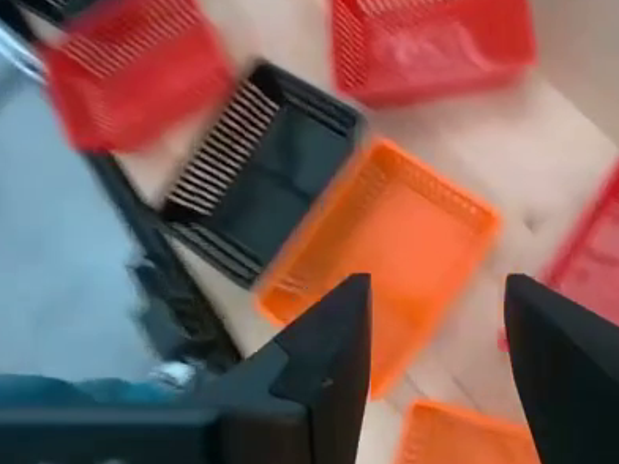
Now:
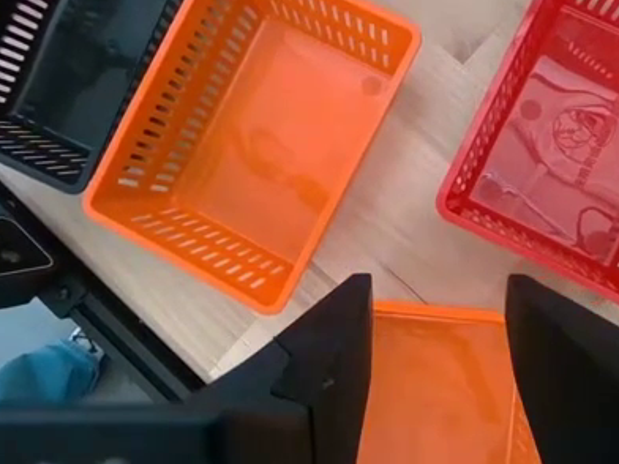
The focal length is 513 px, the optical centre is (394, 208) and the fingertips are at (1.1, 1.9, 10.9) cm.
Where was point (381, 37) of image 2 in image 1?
[476, 213]
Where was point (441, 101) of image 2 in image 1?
[514, 259]
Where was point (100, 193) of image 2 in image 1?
[266, 292]
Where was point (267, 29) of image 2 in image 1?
[394, 188]
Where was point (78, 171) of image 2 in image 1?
[251, 272]
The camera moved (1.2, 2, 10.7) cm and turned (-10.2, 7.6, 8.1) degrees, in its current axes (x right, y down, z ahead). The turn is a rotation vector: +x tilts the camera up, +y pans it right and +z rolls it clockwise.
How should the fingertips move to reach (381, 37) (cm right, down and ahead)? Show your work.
Same point in image 1: (476, 213)
Lens distortion: small
Corrected for the turn = (476, 213) rotated by (10.2, -7.6, -8.1) degrees = (401, 115)
Disparity in y = 115 - 37 = 78 px
Pixels from centre = 115 - 208 = -93 px
Depth = (focal length · move down - pixels from centre · move ahead) / disparity = (513 · 2 - (-93) · 10.7) / 78 = (1026 - (-995.1)) / 78 = 2021.1 / 78 = 25.9 cm
Right of the camera = (x - centre x) · depth / focal length = (381 - 394) · 25.9 / 513 = -0.7 cm
Down from the camera = (y - centre y) · depth / focal length = (37 - 208) · 25.9 / 513 = -8.6 cm
From the fingertips = (right, down, depth) - fingertips = (-0.7, -8.6, 25.9) - (1.1, 1.9, 10.9) = (-1.8, -10.5, 15.0) cm
Between the fingers? no
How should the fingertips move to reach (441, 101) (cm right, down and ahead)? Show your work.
Same point in image 1: (514, 259)
Lens distortion: small
Corrected for the turn = (514, 259) rotated by (10.2, -7.6, -8.1) degrees = (444, 155)
Disparity in y = 155 - 101 = 54 px
Pixels from centre = 155 - 208 = -53 px
Depth = (focal length · move down - pixels from centre · move ahead) / disparity = (513 · 2 - (-53) · 10.7) / 54 = (1026 - (-567.1)) / 54 = 1593.1 / 54 = 29.5 cm
Right of the camera = (x - centre x) · depth / focal length = (441 - 394) · 29.5 / 513 = 2.7 cm
Down from the camera = (y - centre y) · depth / focal length = (101 - 208) · 29.5 / 513 = -6.2 cm
From the fingertips = (right, down, depth) - fingertips = (2.7, -6.2, 29.5) - (1.1, 1.9, 10.9) = (1.6, -8.1, 18.6) cm
Between the fingers? no
